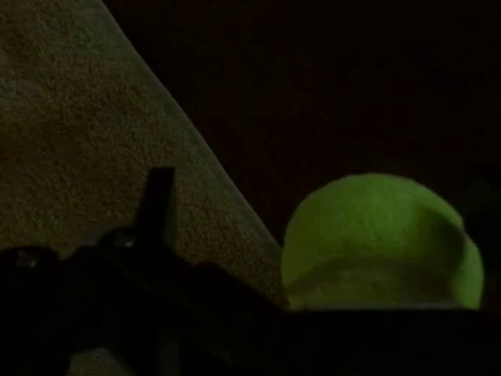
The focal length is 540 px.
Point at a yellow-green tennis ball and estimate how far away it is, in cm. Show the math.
Pixel: (380, 251)
Endpoints: (284, 241), (470, 240)
Span in pixels = √((470 - 284)² + (241 - 240)²) = 186 px
Actual span ≈ 5.5 cm
Distance from the camera = focal length × actual span / span in pixels = 540 × 5.5 / 186 = 16.0 cm
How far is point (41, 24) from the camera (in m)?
0.23
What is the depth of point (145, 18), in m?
0.23
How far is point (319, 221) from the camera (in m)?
0.17
